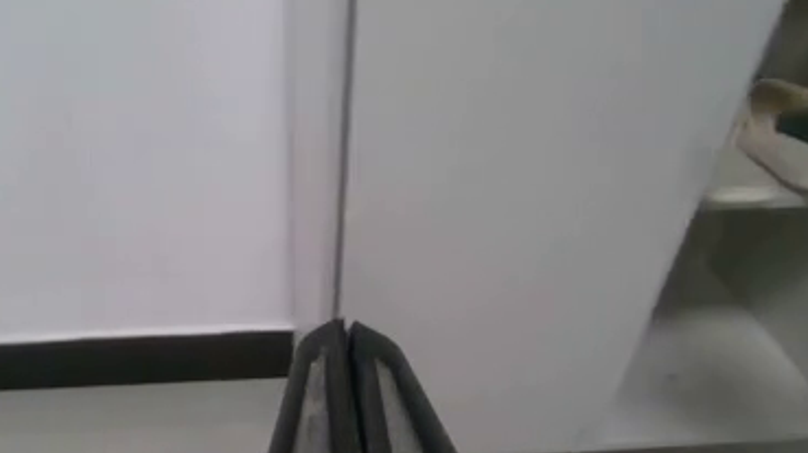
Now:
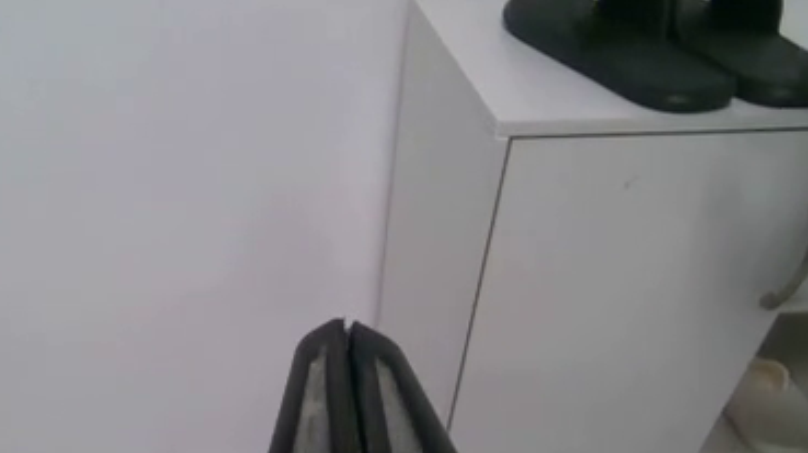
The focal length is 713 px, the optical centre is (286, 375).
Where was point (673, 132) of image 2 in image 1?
out of view
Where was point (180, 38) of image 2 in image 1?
out of view
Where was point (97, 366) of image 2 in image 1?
out of view
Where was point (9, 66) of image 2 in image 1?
out of view
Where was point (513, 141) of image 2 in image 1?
out of view
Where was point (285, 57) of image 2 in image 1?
out of view
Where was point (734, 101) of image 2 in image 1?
out of view
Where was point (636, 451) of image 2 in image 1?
[620, 105]
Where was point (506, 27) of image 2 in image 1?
out of view
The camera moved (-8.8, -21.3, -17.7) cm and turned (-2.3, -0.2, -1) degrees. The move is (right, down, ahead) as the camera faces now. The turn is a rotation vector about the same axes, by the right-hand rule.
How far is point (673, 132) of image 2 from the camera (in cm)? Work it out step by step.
Match in image 1: out of view, so can't triangulate
Depth by eye ~ 35.9 cm
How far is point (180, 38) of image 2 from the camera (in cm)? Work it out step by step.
Match in image 1: out of view, so can't triangulate
Depth by eye ~ 54.0 cm
